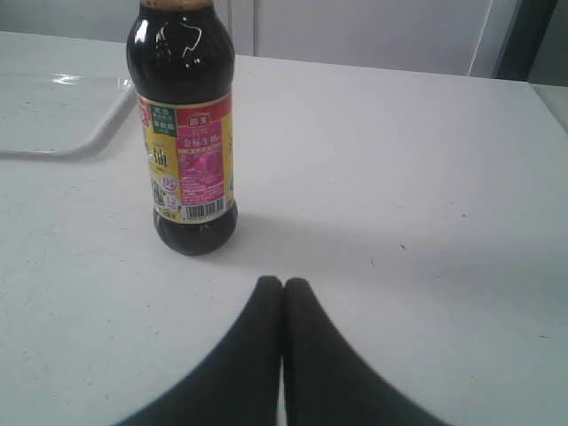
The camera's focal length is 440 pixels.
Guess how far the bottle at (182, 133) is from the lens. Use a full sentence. The bottle at (182, 133) lies at roughly 10.5 inches from the camera.
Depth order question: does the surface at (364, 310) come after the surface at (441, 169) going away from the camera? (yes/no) No
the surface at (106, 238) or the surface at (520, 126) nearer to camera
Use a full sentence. Comparing the surface at (106, 238) and the surface at (520, 126), the smaller distance from the camera belongs to the surface at (106, 238).
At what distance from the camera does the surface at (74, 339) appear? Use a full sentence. The camera is separated from the surface at (74, 339) by 11.1 inches.
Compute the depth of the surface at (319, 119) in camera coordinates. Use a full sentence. The surface at (319, 119) appears at a camera distance of 21.1 inches.
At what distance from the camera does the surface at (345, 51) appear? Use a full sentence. The surface at (345, 51) lies at roughly 44.0 inches from the camera.
